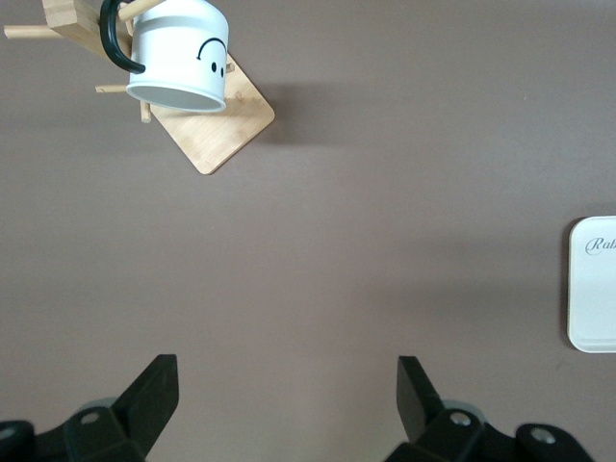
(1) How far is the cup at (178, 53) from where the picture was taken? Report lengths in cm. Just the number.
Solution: 32.8
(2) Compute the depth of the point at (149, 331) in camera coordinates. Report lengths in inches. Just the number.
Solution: 26.6
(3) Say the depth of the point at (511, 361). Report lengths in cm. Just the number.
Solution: 62.0
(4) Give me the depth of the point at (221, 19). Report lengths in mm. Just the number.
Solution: 349
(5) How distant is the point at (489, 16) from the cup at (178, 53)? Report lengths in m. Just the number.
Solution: 0.493
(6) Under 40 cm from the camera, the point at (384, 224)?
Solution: Nope
